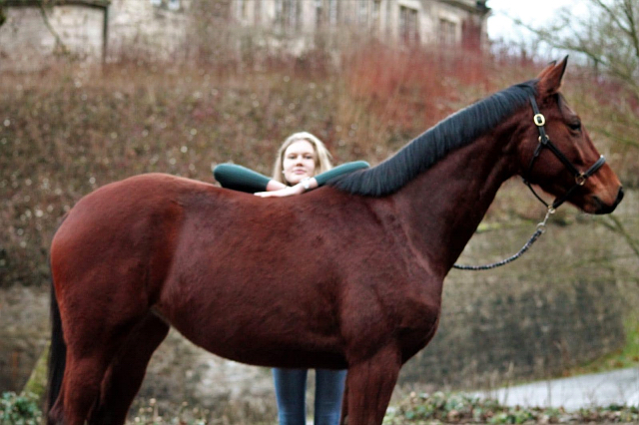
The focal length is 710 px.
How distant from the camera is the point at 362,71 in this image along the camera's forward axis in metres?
21.0

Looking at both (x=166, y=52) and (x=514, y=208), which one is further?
(x=166, y=52)

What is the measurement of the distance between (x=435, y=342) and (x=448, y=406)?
21.8 ft

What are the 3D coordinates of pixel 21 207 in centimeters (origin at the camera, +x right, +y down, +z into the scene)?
(-669, -12, 1585)

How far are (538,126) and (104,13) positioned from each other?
2354 cm

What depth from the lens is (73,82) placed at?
1898 cm

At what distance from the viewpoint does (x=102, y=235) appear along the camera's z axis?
3.62 metres

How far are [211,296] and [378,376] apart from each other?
92 centimetres

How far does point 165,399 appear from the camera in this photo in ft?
39.0

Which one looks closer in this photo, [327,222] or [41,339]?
[327,222]

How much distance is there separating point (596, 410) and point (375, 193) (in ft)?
18.3

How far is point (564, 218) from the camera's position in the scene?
13188 millimetres

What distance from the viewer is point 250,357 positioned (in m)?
3.61

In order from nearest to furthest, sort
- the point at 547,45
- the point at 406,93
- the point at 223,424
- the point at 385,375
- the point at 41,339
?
the point at 385,375
the point at 223,424
the point at 547,45
the point at 41,339
the point at 406,93

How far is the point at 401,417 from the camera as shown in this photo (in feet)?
25.3

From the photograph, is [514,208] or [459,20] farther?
[459,20]

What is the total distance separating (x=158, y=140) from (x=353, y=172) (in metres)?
14.5

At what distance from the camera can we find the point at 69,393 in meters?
3.51

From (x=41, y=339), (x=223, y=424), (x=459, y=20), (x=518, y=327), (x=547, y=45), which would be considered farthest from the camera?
(x=459, y=20)

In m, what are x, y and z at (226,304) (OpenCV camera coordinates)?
(-0.47, 0.46, 3.54)

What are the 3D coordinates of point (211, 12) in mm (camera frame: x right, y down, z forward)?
(-3885, -7178, 25312)

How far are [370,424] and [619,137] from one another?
362 inches

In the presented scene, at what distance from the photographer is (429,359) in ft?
46.7
